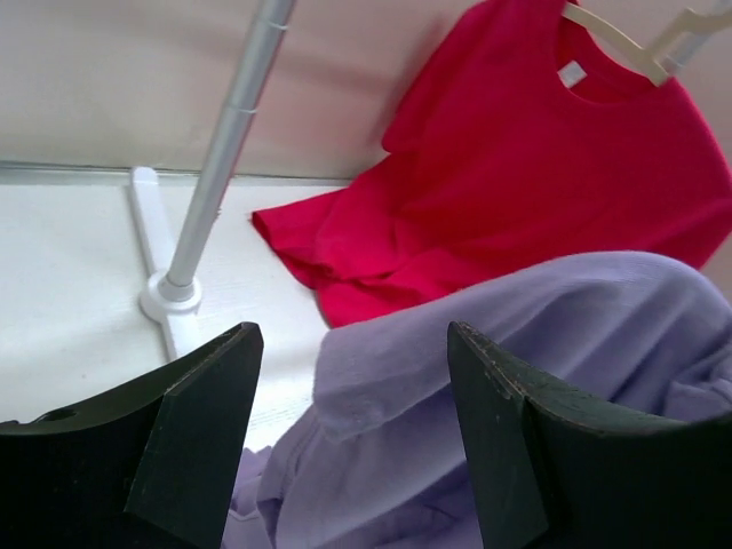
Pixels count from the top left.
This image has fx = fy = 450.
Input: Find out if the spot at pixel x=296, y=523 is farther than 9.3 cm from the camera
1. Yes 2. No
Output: 1
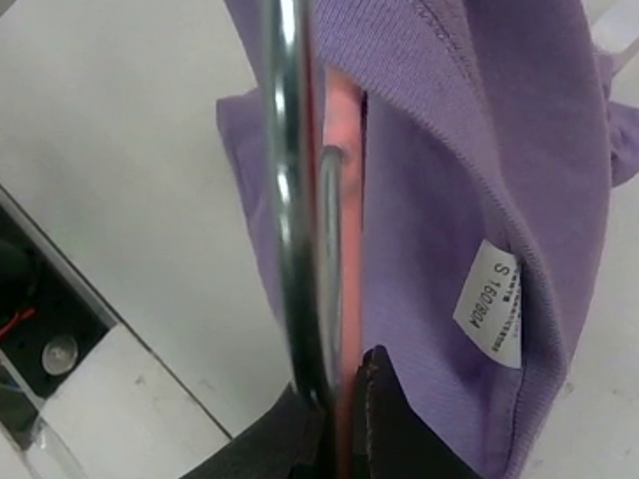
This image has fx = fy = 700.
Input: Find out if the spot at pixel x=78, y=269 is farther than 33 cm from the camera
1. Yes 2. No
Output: 1
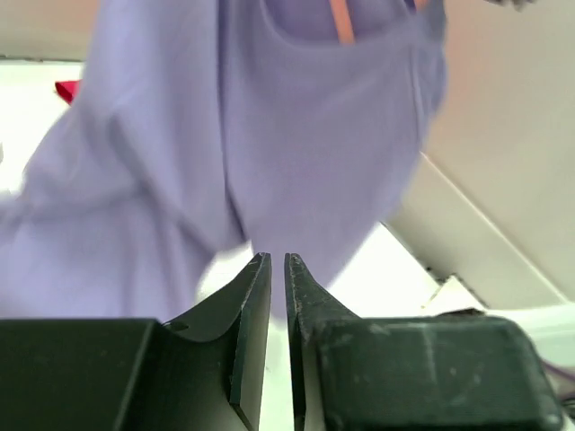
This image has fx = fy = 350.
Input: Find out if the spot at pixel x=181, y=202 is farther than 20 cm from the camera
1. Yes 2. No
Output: 1
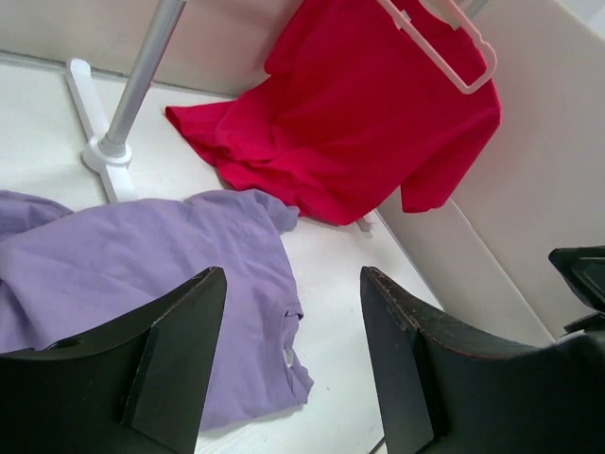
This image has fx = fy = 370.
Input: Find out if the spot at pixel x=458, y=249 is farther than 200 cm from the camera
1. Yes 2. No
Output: 2
